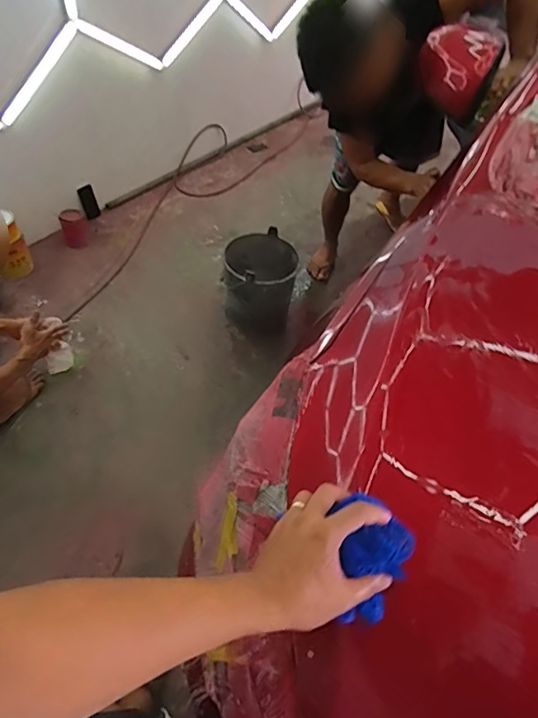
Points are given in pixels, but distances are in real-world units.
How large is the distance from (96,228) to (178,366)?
0.913 meters

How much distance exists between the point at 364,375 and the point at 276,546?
281mm

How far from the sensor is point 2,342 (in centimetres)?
184.5

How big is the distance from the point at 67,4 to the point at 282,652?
2257mm

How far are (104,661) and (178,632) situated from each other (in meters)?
0.060

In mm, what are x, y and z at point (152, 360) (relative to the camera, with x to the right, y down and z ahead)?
(-465, 5, 1876)

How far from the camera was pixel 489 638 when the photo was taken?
0.481 metres

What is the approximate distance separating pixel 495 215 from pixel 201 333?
1377 mm

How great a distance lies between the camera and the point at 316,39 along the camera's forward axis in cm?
114.0

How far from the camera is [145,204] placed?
2.447 metres

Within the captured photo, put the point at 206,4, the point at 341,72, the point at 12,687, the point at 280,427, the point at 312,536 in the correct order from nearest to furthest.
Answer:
the point at 12,687 < the point at 312,536 < the point at 280,427 < the point at 341,72 < the point at 206,4

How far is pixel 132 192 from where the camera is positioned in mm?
2461

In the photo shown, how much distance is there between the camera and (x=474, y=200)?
0.774 meters

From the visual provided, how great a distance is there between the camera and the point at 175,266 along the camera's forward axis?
2191 millimetres

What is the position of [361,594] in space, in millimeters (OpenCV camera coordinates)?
(90, 229, 457)

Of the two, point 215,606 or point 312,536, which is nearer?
point 215,606

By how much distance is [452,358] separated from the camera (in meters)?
0.636

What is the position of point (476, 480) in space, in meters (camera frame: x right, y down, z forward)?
(0.247, 0.145, 0.560)

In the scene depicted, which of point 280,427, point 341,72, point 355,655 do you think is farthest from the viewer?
point 341,72

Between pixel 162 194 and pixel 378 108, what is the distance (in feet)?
4.778

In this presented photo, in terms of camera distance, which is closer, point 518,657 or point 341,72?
point 518,657

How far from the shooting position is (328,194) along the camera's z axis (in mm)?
2029
